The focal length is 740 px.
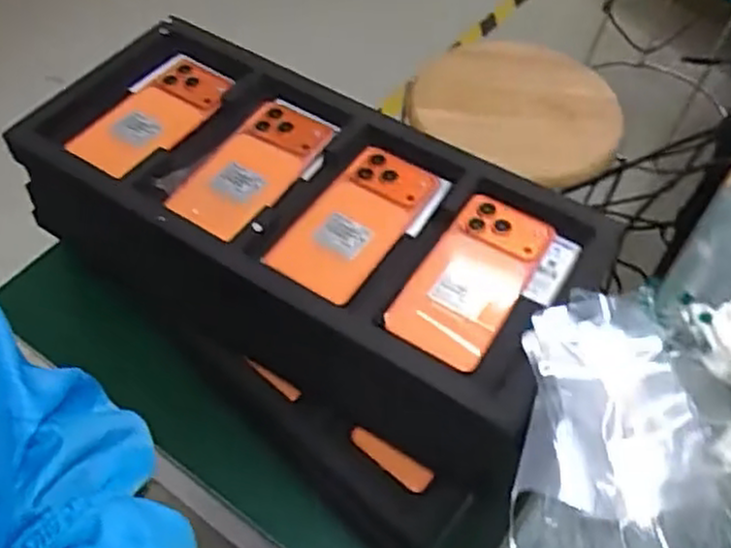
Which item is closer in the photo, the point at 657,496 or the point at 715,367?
the point at 657,496

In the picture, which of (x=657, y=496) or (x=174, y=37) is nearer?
(x=657, y=496)

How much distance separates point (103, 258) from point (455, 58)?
0.63 m

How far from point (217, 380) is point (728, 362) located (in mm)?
413

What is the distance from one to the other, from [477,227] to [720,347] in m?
0.21

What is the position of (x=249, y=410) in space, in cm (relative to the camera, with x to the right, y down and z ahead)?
(-10.4, 12.2, 66.5)

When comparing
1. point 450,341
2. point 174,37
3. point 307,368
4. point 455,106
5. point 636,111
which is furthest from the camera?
point 636,111

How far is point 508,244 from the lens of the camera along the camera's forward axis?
0.60 m

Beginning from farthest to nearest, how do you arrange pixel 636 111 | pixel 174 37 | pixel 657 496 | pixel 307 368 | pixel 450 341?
1. pixel 636 111
2. pixel 174 37
3. pixel 307 368
4. pixel 450 341
5. pixel 657 496

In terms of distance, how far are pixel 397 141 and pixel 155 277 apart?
0.800ft

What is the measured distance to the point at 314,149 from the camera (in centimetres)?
65.3

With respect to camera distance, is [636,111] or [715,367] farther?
[636,111]

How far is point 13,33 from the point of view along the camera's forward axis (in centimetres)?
169.4

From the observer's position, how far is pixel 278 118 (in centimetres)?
66.3

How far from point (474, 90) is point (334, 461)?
61.8cm

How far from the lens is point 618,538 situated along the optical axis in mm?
403

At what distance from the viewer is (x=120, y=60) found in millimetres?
682

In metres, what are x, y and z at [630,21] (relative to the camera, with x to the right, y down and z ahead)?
(0.687, -0.657, 1.943)

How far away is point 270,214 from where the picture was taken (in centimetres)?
59.5

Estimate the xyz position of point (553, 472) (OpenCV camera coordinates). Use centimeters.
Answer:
(10.3, 10.9, 41.9)

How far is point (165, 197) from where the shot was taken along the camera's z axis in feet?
1.93

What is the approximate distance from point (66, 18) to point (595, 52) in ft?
4.16

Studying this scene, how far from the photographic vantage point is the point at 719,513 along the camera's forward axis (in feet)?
1.33
